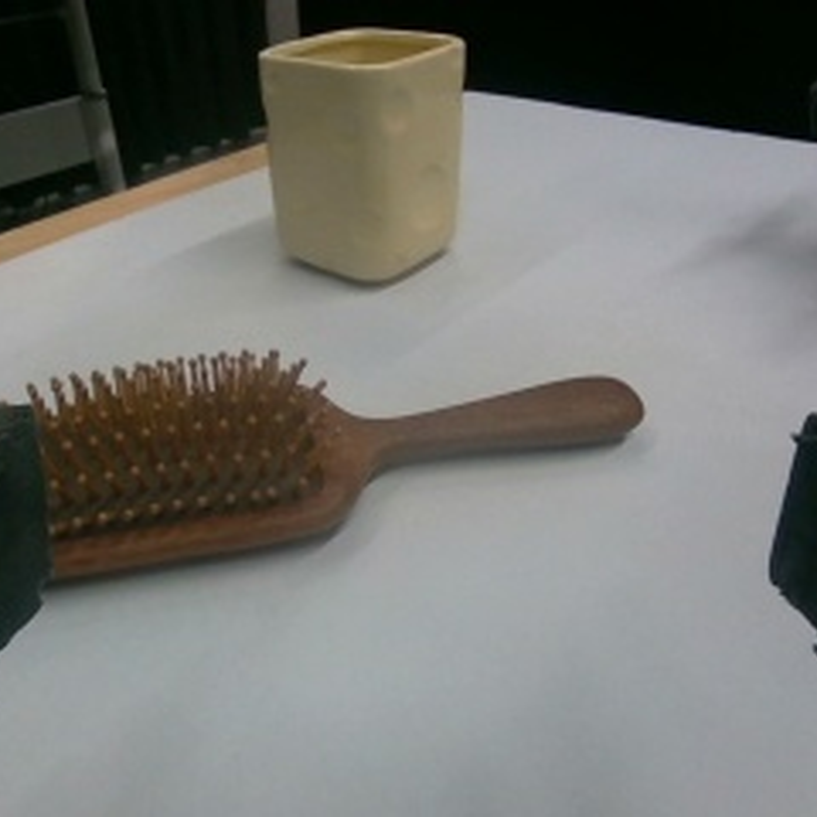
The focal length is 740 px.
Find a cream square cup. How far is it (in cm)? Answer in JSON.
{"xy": [359, 83], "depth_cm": 32.7}
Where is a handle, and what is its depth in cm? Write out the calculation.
Position in the image: (583, 410)
Edges: (371, 436), (641, 404)
Size in pixels = √((641 - 371)² + (436 - 404)²) = 272 px
Actual size ≈ 10.1 cm
Depth = focal length · actual size / size in pixels = 740 · 10.1 / 272 = 27.5 cm
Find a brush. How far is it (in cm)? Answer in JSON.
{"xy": [205, 461], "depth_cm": 23.0}
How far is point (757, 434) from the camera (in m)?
0.280
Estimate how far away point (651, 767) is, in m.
0.179
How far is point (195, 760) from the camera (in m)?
0.186
